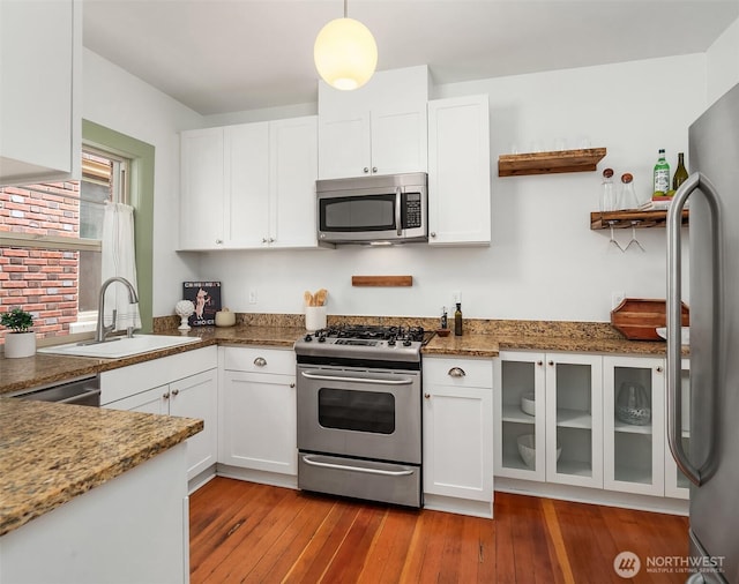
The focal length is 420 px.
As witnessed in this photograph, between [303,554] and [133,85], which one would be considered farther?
[133,85]

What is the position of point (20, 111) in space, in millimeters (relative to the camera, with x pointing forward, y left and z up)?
(867, 728, 376)

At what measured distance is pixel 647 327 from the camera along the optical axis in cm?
243

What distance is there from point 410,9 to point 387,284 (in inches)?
64.3

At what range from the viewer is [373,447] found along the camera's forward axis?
2.33m

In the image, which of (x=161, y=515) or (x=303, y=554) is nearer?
(x=161, y=515)

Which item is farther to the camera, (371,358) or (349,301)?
(349,301)

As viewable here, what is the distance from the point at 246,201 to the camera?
2.99 metres

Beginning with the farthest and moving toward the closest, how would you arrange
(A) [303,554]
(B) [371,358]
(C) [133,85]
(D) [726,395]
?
1. (C) [133,85]
2. (B) [371,358]
3. (A) [303,554]
4. (D) [726,395]

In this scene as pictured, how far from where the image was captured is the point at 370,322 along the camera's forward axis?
120 inches

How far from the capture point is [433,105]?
8.46 feet

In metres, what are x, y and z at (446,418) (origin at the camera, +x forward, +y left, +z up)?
(2.26, -0.42, -0.69)

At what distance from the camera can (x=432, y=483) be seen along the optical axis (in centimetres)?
228

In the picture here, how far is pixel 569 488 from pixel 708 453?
5.53 feet

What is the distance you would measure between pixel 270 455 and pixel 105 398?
1.04 m

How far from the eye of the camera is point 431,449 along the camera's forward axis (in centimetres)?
229

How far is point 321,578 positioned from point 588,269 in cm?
231

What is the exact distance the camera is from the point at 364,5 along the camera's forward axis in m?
2.06

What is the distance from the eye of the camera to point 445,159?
8.43 ft

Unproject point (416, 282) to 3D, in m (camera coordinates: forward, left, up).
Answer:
(2.96, -0.33, 0.07)

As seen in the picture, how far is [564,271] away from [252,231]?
7.06 feet

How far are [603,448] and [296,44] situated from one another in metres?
2.86

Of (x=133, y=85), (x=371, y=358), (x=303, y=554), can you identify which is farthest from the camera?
(x=133, y=85)
